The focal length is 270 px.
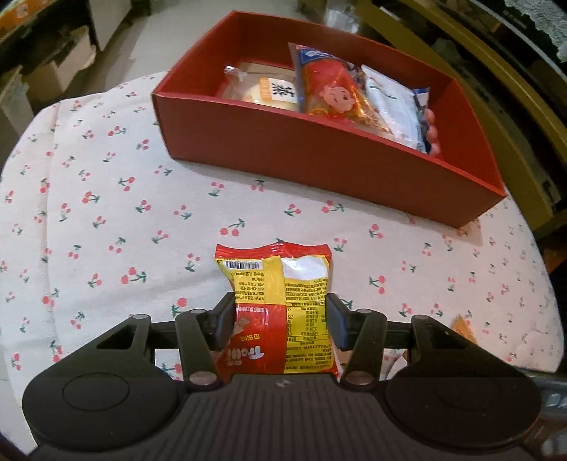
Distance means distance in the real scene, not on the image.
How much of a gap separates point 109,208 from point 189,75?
0.13 meters

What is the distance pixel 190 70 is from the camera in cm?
17.2

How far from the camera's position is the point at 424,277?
20.4 centimetres

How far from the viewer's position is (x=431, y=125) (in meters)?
0.21

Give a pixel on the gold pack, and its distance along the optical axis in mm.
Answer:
(464, 328), 189 mm

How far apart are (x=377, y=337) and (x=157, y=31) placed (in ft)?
4.60

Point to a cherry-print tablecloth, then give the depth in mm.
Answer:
(106, 220), 171 mm

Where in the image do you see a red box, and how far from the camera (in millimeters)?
[319,156], 177 millimeters

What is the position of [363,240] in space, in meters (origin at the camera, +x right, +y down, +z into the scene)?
(0.061, 0.000, 0.205)

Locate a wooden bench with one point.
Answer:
[496, 71]

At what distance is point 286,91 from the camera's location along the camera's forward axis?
7.72 inches

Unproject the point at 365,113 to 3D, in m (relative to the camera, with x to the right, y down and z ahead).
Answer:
(0.063, -0.100, 0.184)

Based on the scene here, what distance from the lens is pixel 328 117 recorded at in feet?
0.56

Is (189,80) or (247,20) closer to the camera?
(189,80)

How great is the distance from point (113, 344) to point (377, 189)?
19.9 cm

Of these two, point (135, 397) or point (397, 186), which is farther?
point (397, 186)

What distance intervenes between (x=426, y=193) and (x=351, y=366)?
172 millimetres

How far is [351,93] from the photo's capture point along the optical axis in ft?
0.59

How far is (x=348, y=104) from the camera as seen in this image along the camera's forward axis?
17.8 centimetres

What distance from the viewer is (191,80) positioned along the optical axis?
0.594ft
